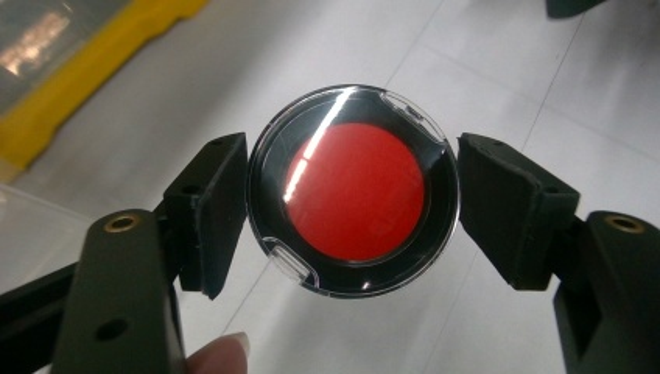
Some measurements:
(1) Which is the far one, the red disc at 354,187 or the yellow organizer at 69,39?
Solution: The yellow organizer
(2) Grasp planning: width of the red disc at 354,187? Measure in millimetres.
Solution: 37 mm
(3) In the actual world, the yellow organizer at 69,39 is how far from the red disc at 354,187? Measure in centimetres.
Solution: 24.7 cm
